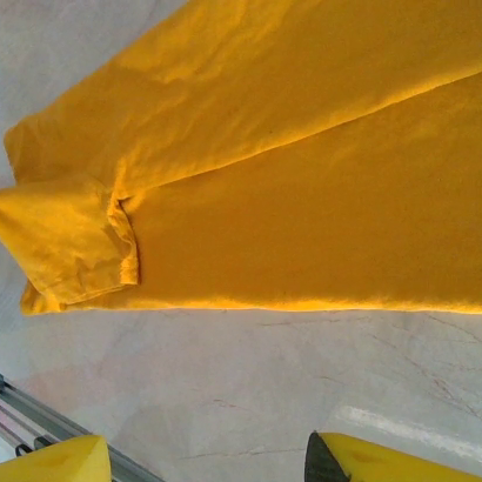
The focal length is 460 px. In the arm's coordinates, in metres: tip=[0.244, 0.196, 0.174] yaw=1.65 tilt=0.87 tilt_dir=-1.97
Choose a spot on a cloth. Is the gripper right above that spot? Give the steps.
Cloth: pixel (288, 153)
Where the gripper would land: (476, 333)
Gap right in the image ≈ -0.098 m
Gap up in the image ≈ 0.091 m
Image right, in the arm's axes = (cos(yaw), sin(yaw)) = (cos(1.65), sin(1.65)) = (-0.079, 0.997)
Image up, in the arm's axes = (-sin(yaw), cos(yaw)) = (-0.997, -0.079)
Move = gap right × image right + gap up × image up = -0.098 × (-0.079, 0.997) + 0.091 × (-0.997, -0.079) = (-0.083, -0.105) m
New position = tip + move = (0.244, 0.196) + (-0.083, -0.105) = (0.161, 0.091) m
Distance to move = √((-0.083)² + (-0.105)²) = 0.134 m
Lined up (within 0.02 m)? 0.134 ≥ 0.02, so no
